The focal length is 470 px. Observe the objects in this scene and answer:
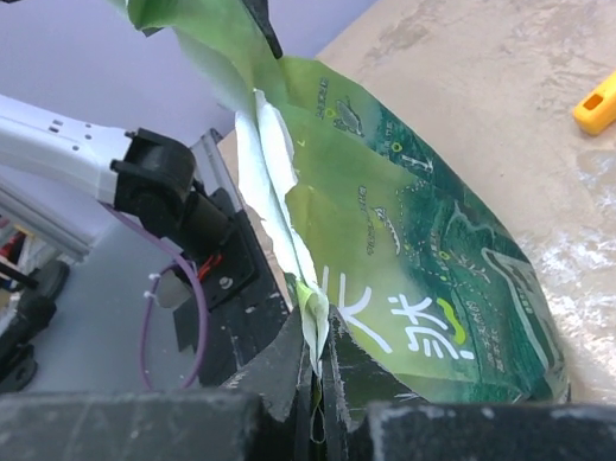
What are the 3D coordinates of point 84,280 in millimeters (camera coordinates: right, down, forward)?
(-351, 79, 739)

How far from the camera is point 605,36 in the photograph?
15.93 inches

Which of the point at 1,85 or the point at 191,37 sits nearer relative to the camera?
the point at 191,37

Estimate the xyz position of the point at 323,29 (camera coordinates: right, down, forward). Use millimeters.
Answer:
(25, -317, 752)

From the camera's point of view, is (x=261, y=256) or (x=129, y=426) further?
(x=261, y=256)

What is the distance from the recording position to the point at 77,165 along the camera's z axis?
452 millimetres

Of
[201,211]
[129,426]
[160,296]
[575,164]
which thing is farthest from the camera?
[160,296]

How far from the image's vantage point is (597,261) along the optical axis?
0.960 ft

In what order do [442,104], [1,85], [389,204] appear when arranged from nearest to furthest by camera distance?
[389,204] < [442,104] < [1,85]

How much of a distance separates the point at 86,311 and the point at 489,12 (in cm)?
65.3

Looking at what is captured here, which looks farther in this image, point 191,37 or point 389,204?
point 389,204

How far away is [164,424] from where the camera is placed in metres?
0.03

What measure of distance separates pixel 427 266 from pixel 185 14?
5.16 inches

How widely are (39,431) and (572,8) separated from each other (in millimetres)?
552

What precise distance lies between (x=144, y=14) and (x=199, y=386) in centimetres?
36.5

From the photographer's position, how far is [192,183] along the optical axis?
51.3 centimetres

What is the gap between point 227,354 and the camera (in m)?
0.44

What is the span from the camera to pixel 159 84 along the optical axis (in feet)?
2.41

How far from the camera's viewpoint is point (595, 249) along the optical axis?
0.30 meters

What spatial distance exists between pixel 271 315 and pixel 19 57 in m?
0.52

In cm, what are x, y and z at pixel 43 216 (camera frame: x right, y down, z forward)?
(-42.3, -2.2, 75.7)

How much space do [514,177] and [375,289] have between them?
0.26 metres

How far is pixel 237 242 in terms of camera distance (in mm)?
537
